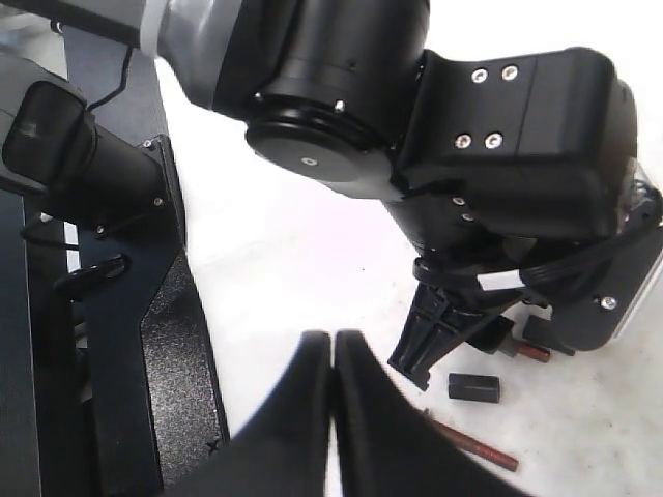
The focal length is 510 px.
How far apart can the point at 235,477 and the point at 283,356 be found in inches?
14.53

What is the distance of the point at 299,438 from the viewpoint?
0.074 m

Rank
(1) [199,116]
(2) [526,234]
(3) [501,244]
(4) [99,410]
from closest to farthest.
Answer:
(2) [526,234]
(3) [501,244]
(4) [99,410]
(1) [199,116]

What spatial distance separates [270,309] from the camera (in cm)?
43.9

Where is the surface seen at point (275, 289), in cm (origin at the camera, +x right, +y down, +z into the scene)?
(-5.0, 5.6, 44.3)

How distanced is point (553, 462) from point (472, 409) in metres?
0.058

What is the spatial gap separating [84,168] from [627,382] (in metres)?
0.439

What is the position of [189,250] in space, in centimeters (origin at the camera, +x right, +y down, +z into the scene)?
(-13.7, 2.4, 48.7)

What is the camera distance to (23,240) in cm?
56.8

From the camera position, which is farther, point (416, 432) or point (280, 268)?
point (280, 268)

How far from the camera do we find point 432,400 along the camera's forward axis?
371 millimetres

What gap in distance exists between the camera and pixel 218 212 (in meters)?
0.488

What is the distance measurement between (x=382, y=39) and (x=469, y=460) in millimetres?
127

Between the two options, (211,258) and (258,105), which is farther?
(211,258)

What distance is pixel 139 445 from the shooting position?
447mm

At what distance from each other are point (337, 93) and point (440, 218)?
0.093 meters

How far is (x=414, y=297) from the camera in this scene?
299mm

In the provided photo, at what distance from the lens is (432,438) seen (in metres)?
0.074

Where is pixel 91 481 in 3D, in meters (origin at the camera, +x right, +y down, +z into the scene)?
(-0.226, 0.242, 0.483)

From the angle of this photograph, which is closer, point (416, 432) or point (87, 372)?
point (416, 432)

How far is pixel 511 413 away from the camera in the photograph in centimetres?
35.1

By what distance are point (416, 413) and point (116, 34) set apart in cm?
15.5

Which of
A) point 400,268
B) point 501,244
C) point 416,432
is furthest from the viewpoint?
point 400,268
